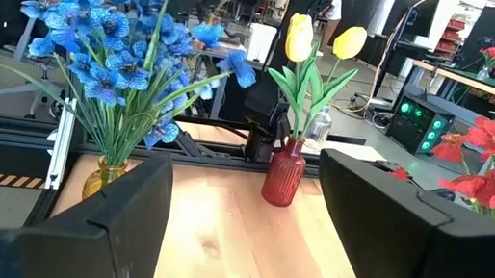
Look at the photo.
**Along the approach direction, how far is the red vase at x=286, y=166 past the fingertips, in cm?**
37.3cm forward.

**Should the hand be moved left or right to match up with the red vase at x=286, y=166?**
Right, judging by the image.

